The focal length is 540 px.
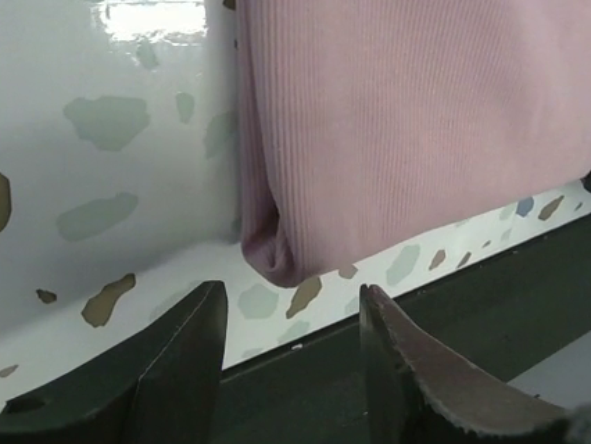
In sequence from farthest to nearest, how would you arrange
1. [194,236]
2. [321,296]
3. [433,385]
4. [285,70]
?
[321,296] > [194,236] > [285,70] > [433,385]

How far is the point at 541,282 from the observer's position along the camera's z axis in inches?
12.07

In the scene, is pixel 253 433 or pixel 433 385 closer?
pixel 433 385

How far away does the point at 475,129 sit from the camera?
0.601 ft

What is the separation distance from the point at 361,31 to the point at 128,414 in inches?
4.51

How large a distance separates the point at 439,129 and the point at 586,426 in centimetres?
15.0

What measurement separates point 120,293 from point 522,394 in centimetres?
11.9

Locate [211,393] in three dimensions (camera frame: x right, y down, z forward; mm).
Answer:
(-19, 39, 126)

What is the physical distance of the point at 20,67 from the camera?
11.8 centimetres

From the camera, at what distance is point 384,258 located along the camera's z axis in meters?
0.221

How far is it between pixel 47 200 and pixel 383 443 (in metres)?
0.097

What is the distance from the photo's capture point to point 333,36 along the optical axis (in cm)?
14.1

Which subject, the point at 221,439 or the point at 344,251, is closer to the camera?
the point at 344,251

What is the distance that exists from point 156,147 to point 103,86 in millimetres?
21

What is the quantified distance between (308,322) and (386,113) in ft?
0.305

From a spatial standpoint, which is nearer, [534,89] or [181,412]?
[181,412]

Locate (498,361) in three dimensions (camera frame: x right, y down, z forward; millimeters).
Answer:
(123, 84, 325)

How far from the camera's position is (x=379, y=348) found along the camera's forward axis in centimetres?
10.2

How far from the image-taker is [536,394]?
1.271 ft

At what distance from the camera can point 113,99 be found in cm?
13.2

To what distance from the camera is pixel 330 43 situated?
0.463 ft

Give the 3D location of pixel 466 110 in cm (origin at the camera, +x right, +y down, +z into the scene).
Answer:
(5.7, -3.7, 17.7)

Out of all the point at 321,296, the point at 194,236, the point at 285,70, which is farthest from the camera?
the point at 321,296
